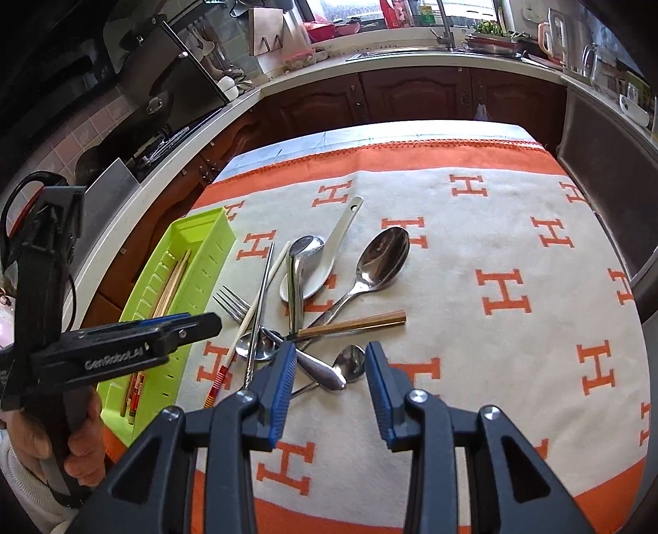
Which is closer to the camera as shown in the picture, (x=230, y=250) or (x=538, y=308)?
(x=538, y=308)

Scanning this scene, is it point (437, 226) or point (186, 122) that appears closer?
point (437, 226)

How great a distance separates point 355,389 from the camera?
0.17 metres

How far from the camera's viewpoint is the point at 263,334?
215 mm

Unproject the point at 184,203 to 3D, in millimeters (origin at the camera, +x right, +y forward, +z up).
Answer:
(-340, 495, 186)

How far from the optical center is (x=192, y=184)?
50.7 centimetres

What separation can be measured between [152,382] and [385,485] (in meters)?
0.21

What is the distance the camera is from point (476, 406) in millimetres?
138

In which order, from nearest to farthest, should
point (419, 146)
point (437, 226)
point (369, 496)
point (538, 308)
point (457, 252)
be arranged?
point (369, 496), point (538, 308), point (457, 252), point (437, 226), point (419, 146)

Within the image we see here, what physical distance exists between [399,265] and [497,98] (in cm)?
82.0

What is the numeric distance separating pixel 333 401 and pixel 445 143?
383mm

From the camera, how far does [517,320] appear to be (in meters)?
0.16

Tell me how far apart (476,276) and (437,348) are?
0.248 feet

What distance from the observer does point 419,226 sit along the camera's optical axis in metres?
0.24

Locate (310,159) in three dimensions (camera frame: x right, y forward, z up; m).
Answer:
(-0.032, 0.385, 0.207)

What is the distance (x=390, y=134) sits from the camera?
380mm

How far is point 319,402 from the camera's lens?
0.17m
